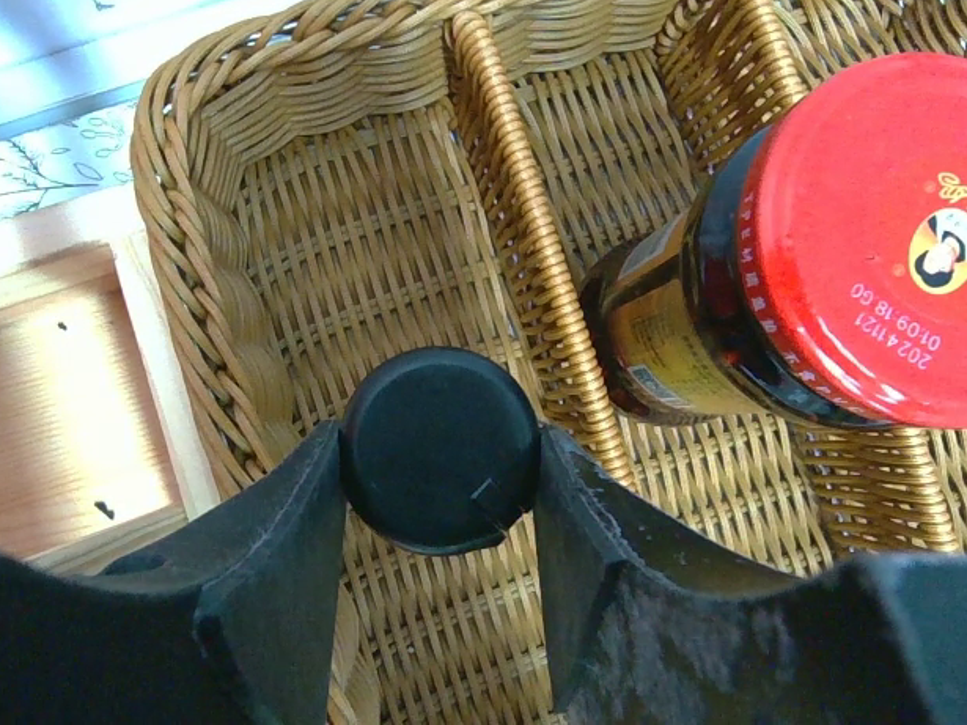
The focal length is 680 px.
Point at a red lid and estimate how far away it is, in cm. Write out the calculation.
Location: (928, 238)
Opposite edges: (921, 54), (921, 423)
Size in the image = 423 - 54 = 369 px
Physical size ≈ 6.4 cm
Depth = focal length · physical size / size in the image = 680 · 6.4 / 369 = 11.8 cm
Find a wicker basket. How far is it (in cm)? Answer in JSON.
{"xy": [244, 176], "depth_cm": 23.9}
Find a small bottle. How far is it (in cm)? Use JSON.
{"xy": [439, 428], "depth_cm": 12.6}
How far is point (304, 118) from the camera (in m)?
0.230
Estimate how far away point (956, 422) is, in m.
0.114
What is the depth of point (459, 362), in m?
0.130
